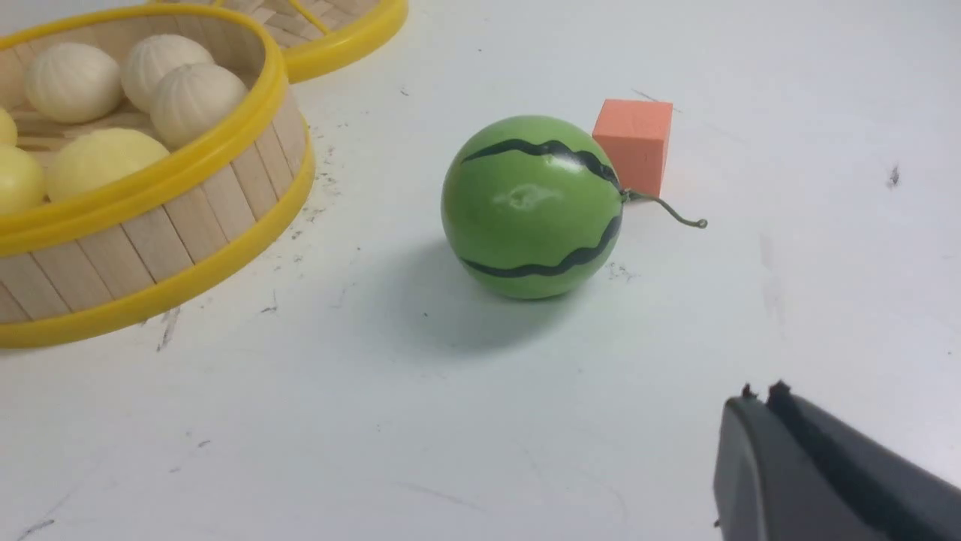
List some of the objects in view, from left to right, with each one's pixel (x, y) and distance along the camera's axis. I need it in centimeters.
- yellow bun: [8, 128]; 36.4 cm
- yellow bun: [22, 184]; 31.4 cm
- yellow bun: [97, 159]; 30.8 cm
- yellow bamboo steamer basket: [133, 249]; 29.3 cm
- green toy watermelon: [531, 206]; 24.7 cm
- orange block: [634, 134]; 31.3 cm

